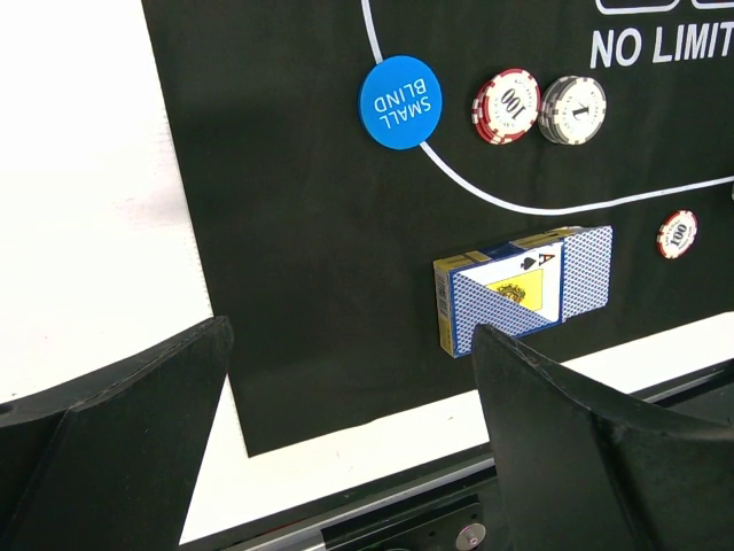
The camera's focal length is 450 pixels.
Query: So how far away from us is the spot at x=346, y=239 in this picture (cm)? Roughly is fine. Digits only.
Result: 28
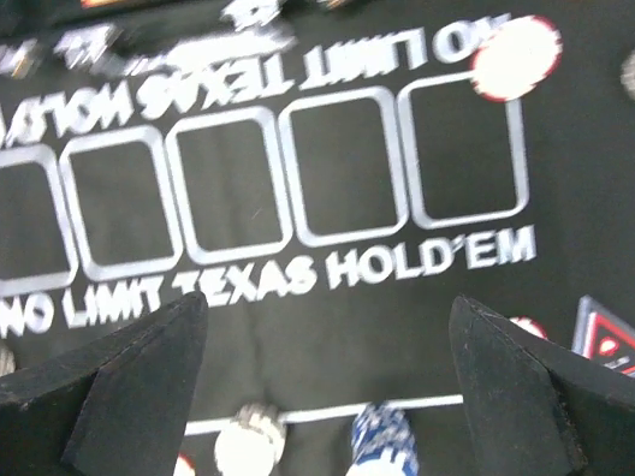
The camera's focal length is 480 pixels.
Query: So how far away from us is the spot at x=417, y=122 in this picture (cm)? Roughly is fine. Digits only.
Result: 30
